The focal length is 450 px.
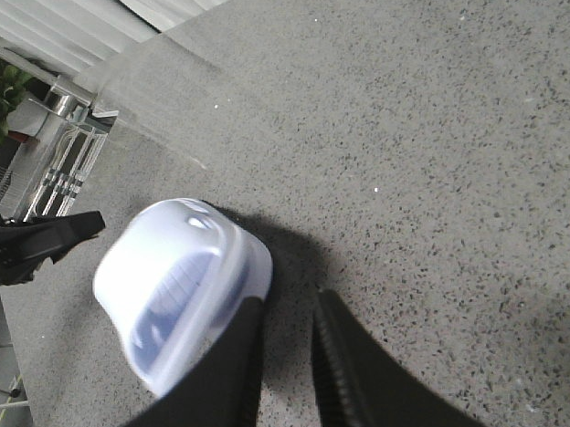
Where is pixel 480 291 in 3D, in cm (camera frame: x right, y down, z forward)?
(9.5, 3.8, 21.7)

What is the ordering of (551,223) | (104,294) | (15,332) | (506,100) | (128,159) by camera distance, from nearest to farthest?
(551,223)
(506,100)
(104,294)
(128,159)
(15,332)

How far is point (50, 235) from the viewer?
41.0cm

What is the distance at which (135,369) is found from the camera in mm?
263

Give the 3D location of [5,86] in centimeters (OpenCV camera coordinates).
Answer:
(-86.3, -39.3, 139.3)

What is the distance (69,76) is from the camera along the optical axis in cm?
149.0

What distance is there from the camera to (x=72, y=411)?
19.21 inches

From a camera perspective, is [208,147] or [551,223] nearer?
[551,223]

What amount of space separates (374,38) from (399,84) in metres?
0.068

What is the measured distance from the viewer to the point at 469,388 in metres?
0.204

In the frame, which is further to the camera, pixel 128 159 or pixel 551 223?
pixel 128 159

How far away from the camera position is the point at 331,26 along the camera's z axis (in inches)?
16.64

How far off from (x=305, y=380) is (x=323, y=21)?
1.095ft

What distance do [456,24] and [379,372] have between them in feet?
0.959

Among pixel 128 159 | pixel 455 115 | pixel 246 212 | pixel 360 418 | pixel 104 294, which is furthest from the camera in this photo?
pixel 128 159

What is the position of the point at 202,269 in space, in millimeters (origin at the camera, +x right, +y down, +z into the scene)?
(-49, 33, 265)

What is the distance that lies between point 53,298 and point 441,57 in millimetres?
649

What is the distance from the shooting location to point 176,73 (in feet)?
2.346

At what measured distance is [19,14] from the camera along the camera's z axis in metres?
1.171

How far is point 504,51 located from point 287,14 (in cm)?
30.2

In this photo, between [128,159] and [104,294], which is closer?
[104,294]

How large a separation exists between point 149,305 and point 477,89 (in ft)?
0.768

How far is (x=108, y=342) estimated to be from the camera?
19.42 inches
